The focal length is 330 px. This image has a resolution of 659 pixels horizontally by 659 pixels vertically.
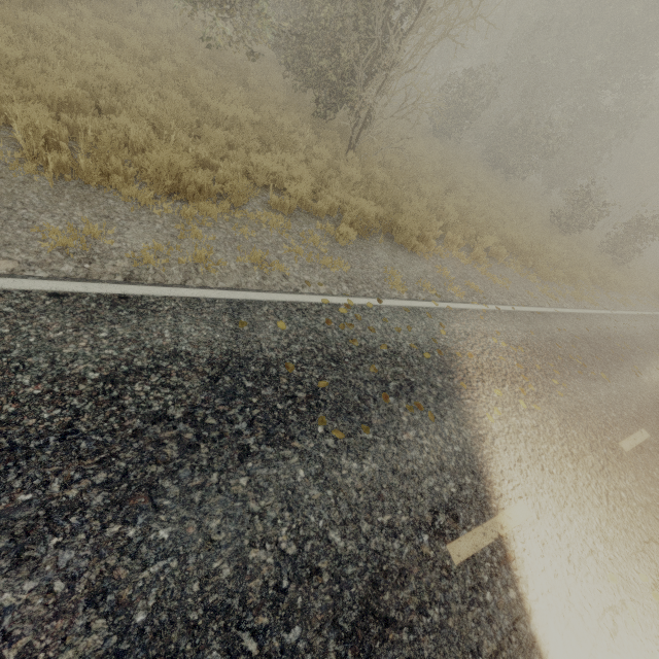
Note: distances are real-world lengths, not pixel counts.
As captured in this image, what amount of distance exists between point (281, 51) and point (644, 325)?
19.4 m

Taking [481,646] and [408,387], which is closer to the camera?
[481,646]

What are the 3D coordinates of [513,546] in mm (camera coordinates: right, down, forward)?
(2005, 2364, 3594)

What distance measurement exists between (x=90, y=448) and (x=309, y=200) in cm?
626

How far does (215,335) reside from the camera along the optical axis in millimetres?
3848

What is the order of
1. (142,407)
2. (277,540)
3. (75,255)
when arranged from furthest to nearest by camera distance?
(75,255) > (142,407) > (277,540)

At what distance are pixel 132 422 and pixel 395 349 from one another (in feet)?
11.8

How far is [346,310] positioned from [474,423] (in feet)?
8.21

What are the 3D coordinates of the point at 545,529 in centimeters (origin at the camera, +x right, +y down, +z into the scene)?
(258, 240, 394)

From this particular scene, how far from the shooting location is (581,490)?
4.70 m

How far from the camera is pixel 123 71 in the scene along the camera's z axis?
6.93m

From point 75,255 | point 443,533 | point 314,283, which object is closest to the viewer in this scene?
point 443,533

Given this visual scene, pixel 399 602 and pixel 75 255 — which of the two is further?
pixel 75 255

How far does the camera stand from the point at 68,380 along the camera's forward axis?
2834 mm

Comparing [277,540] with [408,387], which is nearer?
[277,540]

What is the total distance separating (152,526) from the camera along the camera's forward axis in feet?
7.85

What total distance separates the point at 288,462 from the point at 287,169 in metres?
7.70

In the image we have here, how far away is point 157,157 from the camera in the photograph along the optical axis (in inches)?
202

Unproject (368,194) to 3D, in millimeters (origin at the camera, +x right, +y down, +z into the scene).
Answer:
(1133, -3971, 9664)

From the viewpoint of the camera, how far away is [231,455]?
2.96 m

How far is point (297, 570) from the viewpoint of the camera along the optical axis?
2.59 meters

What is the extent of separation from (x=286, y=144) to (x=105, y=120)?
4356 mm

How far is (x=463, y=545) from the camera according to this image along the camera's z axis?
3.34 meters
